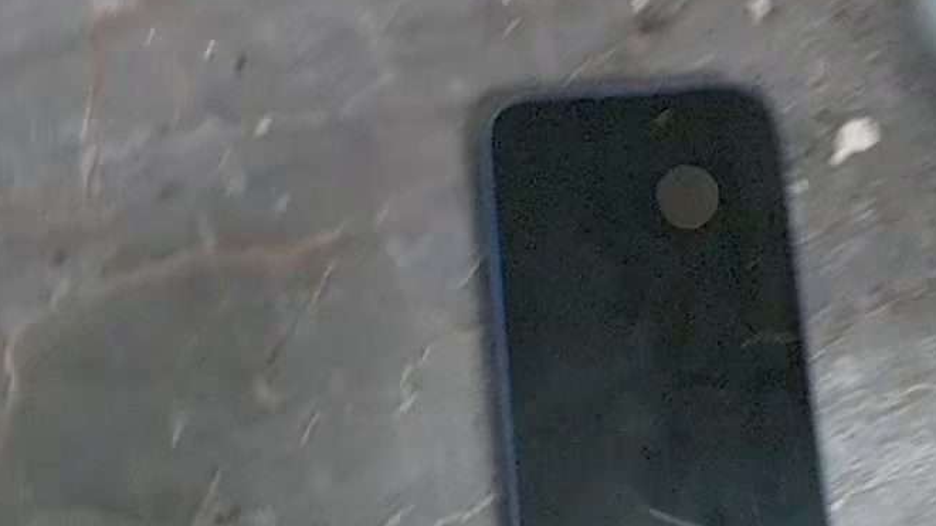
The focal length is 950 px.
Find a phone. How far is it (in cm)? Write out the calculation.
Location: (647, 311)
Edges: (502, 456), (814, 427)
Apparent size = sqrt((814 - 502)^2 + (456 - 427)^2) = 313 px
True size ≈ 7.1 cm
Distance from the camera = focal length * true size / apparent size = 950 * 7.1 / 313 = 21.5 cm
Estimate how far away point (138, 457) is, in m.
0.216
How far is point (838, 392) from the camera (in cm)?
22.7
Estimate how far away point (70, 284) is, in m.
0.222
